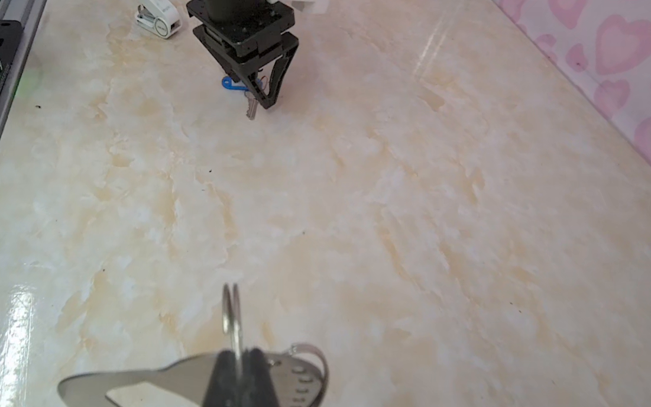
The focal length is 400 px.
Question: What distance is there between the point at [282, 348] and the point at [439, 255]? Measure in inches.
Answer: 6.5 inches

Question: So how far away from us is the point at [439, 255] in this picture? Measure in inches.
Answer: 15.4 inches

Question: Can you tell how far the point at [31, 291] is from the camera? Measure in inches.
Answer: 10.6 inches

Question: Which has the lower depth value, the point at [627, 273] or the point at [282, 348]?
Answer: the point at [282, 348]

Question: Quick one: depth of the point at [576, 17]? Measure in inches.
Answer: 24.8 inches

